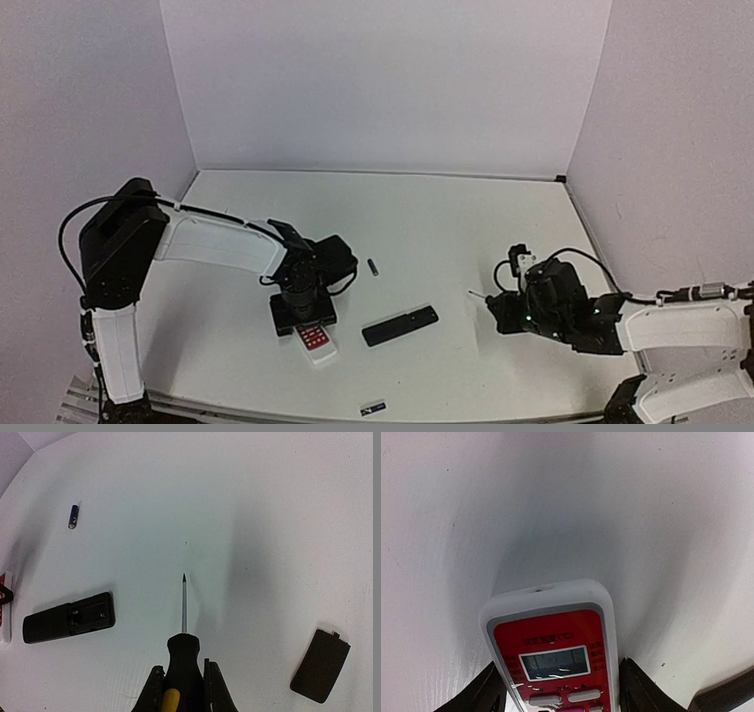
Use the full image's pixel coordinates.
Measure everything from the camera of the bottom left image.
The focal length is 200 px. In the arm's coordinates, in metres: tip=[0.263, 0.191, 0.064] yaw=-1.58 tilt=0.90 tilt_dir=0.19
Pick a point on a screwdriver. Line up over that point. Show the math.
Screwdriver: pixel (185, 656)
Spot straight below the gripper: (181, 674)
Gap right in the picture: about 0.004 m
Gap up in the picture: about 0.010 m
Picture right, in the arm's axes = (cos(yaw), sin(yaw)) = (cos(-1.58), sin(-1.58)) = (-0.009, -1.000)
Picture up, in the arm's axes = (-sin(yaw), cos(yaw)) = (1.000, -0.009)
Move = gap right * picture right + gap up * picture up = 0.004 * (-0.009, -1.000) + 0.010 * (1.000, -0.009) = (0.010, -0.004) m
Goal = tip + move = (0.263, 0.191) + (0.010, -0.004) = (0.273, 0.187) m
Length of the move = sqrt(0.010^2 + (-0.004)^2) = 0.011 m
Lined up already (within 0.02 m)? 0.011 < 0.02, so yes
